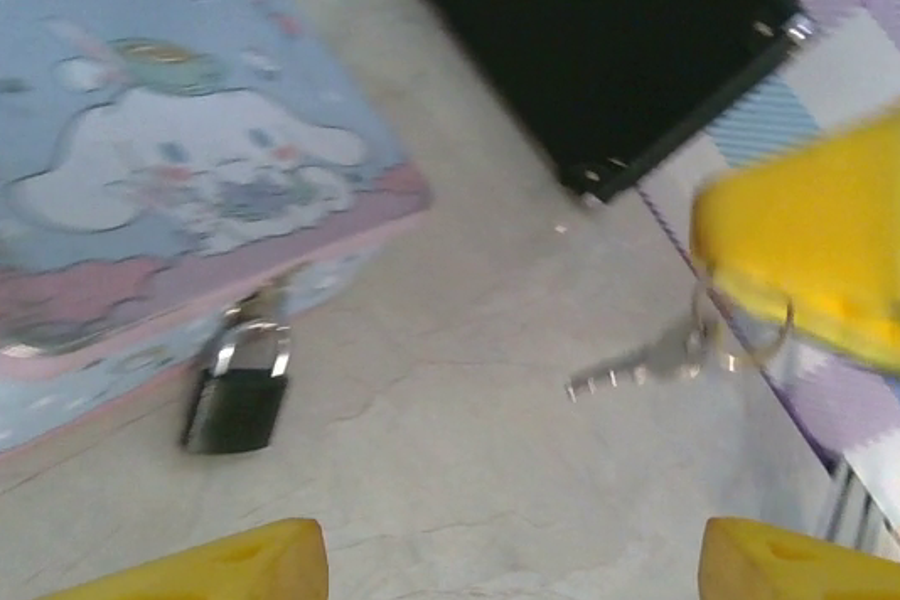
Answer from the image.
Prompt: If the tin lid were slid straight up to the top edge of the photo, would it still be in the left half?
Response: yes

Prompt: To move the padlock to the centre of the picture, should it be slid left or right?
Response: right

